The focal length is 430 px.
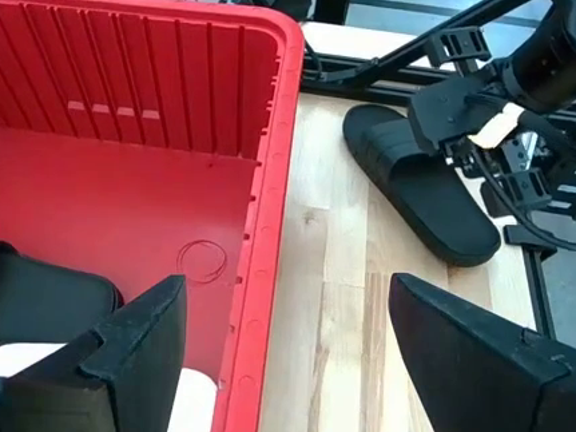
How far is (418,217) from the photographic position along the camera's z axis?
1.722 feet

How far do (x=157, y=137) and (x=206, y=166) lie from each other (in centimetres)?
7.7

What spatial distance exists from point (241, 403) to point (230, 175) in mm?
367

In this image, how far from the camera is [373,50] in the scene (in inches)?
28.52

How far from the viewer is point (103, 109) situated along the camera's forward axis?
52.9 centimetres

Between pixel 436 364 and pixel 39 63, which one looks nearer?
pixel 436 364

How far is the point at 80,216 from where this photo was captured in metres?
0.513

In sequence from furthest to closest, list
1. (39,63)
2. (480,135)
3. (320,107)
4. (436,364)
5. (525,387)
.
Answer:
1. (320,107)
2. (39,63)
3. (480,135)
4. (436,364)
5. (525,387)

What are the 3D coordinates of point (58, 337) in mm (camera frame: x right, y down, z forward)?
(-220, 116, 395)

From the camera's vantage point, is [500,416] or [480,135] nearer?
[500,416]

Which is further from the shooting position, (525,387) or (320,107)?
(320,107)

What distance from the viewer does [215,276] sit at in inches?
19.25

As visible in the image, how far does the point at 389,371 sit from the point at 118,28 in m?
0.457

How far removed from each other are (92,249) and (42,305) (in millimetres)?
96

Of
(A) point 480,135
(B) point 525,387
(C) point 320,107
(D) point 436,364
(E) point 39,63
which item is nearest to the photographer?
(B) point 525,387

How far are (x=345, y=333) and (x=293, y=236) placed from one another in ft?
0.430

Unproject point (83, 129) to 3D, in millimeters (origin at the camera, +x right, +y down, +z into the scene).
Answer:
(-276, -117, 561)

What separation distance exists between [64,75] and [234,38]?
219 mm

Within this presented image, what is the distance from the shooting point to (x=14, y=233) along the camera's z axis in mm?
490

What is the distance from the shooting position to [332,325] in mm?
480

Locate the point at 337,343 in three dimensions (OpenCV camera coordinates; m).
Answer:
(0.052, 0.136, 0.471)

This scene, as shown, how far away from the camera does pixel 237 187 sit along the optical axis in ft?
1.828

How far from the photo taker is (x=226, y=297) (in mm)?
476
